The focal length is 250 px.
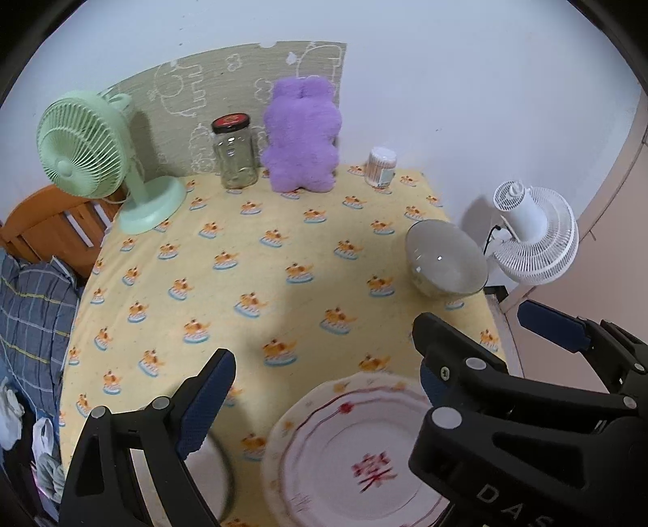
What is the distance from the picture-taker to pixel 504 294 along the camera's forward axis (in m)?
1.157

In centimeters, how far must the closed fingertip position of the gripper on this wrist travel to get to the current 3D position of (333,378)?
16.4

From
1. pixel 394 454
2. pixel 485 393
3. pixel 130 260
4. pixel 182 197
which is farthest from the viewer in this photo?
pixel 182 197

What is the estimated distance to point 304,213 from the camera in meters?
0.415

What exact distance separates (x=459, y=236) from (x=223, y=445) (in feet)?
1.362

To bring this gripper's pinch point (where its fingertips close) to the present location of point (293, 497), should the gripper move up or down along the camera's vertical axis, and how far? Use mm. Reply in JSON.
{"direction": "down", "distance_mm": 159}

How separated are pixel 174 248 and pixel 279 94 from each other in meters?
0.325

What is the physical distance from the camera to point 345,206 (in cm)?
43.2

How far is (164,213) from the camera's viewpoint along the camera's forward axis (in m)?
0.392

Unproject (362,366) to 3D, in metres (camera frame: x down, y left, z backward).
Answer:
(0.099, -0.042, -0.285)

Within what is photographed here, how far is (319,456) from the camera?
0.202m

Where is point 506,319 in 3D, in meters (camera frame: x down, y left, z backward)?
(0.207, -1.027, -1.146)

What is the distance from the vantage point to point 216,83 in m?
0.320

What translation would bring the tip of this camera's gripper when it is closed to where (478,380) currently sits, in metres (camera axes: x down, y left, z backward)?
(-0.008, -0.042, 0.074)

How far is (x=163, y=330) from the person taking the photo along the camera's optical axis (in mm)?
285

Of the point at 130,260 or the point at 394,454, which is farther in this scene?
the point at 130,260

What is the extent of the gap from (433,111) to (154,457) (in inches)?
24.36

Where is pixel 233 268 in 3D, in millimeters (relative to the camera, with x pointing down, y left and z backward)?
(-21, 137, -347)

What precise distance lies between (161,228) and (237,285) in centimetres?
21.7

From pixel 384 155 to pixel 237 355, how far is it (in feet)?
1.382

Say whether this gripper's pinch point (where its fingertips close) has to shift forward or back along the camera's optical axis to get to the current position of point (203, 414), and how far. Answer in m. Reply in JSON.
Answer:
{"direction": "back", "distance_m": 0.053}

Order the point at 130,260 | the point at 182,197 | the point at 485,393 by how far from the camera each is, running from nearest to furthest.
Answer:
the point at 485,393, the point at 130,260, the point at 182,197

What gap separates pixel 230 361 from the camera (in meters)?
0.107

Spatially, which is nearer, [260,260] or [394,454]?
[394,454]

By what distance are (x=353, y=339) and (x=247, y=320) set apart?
13.6 centimetres

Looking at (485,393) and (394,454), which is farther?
(394,454)

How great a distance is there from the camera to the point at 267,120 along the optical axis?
36.2cm
